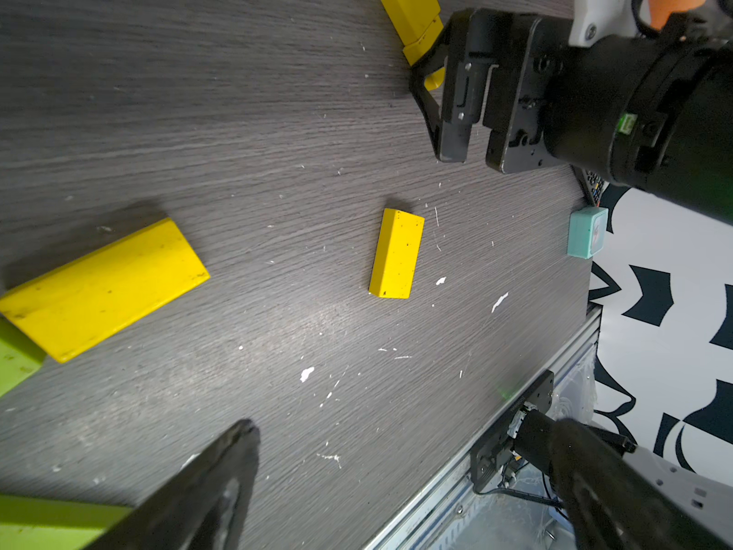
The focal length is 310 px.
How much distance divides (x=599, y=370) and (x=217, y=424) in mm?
725

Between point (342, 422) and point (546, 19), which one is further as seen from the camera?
point (342, 422)

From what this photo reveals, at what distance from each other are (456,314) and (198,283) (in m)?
0.230

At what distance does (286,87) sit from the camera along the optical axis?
0.171 meters

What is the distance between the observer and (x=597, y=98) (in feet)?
0.387

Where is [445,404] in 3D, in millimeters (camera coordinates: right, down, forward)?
(88, 129, 327)

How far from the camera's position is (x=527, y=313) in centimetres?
39.3

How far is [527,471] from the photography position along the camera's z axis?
1.473 ft

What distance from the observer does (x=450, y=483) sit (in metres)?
0.368

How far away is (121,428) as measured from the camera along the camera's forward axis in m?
0.166

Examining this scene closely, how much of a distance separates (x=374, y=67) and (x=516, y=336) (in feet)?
1.116

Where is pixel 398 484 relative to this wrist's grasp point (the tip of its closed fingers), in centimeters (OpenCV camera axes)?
(2.3, 14.7, 21.3)

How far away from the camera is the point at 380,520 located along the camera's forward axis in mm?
305

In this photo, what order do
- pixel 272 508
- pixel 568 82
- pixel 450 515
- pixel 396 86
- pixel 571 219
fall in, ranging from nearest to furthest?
1. pixel 568 82
2. pixel 396 86
3. pixel 272 508
4. pixel 450 515
5. pixel 571 219

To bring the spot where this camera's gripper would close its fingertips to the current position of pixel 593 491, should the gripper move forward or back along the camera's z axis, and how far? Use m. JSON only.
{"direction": "back", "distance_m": 0.022}

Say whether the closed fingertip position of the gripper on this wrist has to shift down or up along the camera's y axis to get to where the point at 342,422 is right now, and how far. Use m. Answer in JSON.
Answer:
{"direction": "down", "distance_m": 0.061}

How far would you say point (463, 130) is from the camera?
160 mm

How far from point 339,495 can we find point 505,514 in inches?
14.80

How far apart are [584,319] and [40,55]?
0.685 meters

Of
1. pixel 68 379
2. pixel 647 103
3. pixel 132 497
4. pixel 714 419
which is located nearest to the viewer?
pixel 647 103

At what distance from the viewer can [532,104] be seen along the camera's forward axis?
0.137 meters

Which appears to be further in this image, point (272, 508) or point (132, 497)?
point (272, 508)

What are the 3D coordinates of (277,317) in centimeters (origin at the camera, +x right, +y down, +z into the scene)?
(-5.3, 2.4, 19.8)

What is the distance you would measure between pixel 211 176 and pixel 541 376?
50.0cm

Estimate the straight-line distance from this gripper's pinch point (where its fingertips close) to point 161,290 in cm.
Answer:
12.1

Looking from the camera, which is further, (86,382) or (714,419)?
(714,419)

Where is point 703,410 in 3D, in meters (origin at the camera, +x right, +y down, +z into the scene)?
(0.584, 0.221, 0.476)
